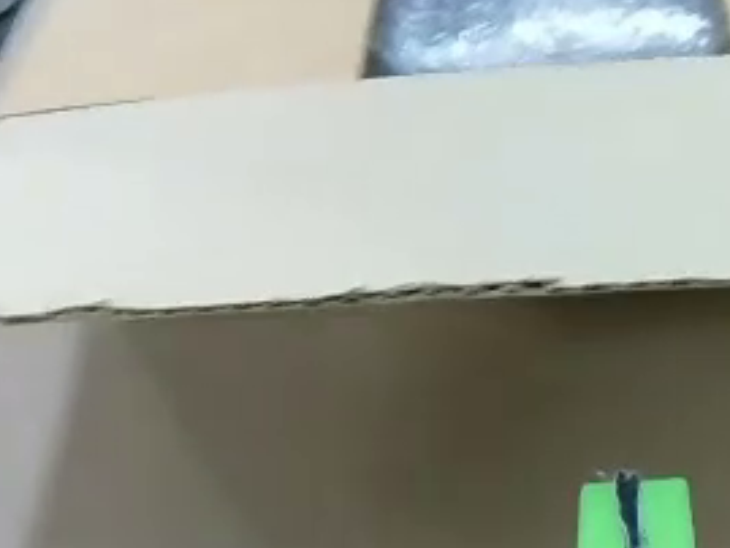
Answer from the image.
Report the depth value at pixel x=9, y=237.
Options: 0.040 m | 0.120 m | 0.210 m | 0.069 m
0.210 m
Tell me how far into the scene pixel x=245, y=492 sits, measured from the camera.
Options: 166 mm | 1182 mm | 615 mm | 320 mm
320 mm
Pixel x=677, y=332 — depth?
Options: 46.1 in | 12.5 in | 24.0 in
12.5 in
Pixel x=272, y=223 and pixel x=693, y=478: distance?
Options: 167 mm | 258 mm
167 mm
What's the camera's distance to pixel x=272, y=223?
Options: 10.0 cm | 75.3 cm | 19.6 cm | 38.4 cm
19.6 cm
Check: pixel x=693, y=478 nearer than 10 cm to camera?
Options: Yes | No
No
